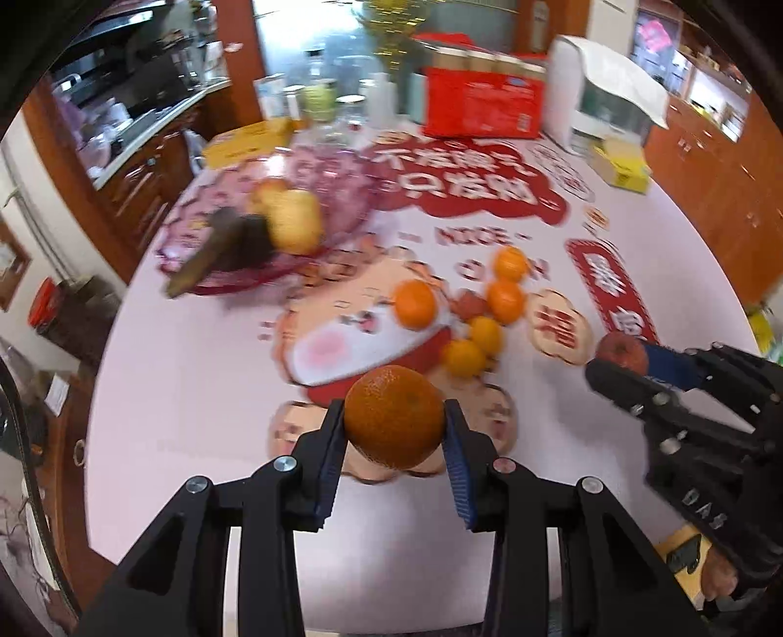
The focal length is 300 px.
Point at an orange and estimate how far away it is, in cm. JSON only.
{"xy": [392, 416], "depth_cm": 9.8}
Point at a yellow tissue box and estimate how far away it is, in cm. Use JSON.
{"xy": [618, 160], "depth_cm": 41.7}
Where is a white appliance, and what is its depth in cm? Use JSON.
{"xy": [583, 113], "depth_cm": 40.4}
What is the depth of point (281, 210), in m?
0.280
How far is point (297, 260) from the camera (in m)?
0.234
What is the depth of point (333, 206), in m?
0.357
